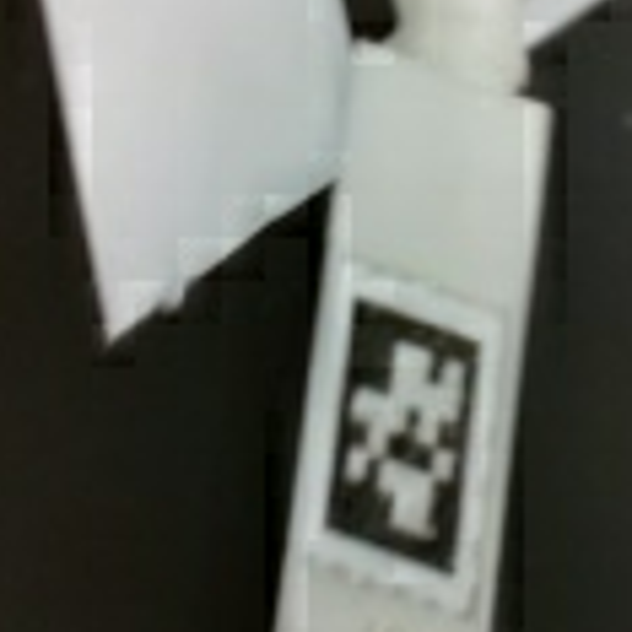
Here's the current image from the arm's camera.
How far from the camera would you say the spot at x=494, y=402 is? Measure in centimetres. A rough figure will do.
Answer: 12 centimetres
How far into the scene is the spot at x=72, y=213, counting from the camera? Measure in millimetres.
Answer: 162 millimetres
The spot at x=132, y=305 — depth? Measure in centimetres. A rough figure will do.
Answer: 16 centimetres
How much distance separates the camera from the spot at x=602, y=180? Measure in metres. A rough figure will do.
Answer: 0.15 metres
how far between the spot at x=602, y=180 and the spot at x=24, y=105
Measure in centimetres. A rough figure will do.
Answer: 11 centimetres
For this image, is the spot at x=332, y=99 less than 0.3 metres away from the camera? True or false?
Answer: True
